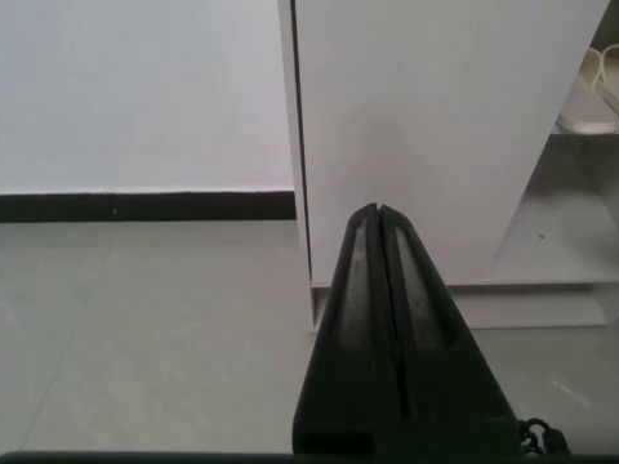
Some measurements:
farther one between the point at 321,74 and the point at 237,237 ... point at 237,237
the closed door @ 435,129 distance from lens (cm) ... 33.9
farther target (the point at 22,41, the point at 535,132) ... point at 22,41
